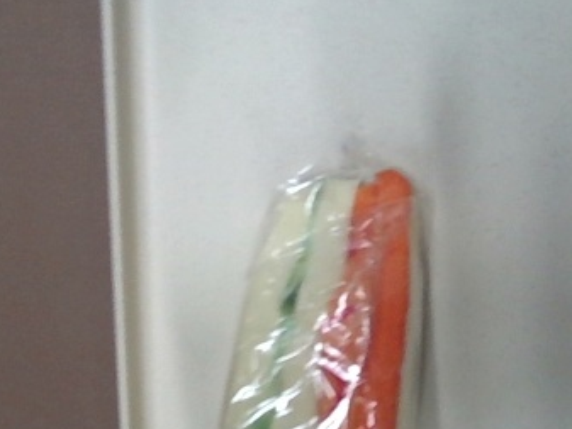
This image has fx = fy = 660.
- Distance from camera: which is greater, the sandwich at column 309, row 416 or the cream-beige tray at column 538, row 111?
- the cream-beige tray
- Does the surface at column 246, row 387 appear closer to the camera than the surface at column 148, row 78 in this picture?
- yes
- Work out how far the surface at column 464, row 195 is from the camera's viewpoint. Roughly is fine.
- 21 cm
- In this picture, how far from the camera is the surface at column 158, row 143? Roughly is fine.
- 23 cm
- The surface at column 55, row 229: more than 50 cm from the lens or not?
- no
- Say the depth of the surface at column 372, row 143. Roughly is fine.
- 22 cm
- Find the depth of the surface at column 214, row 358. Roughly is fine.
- 24 cm
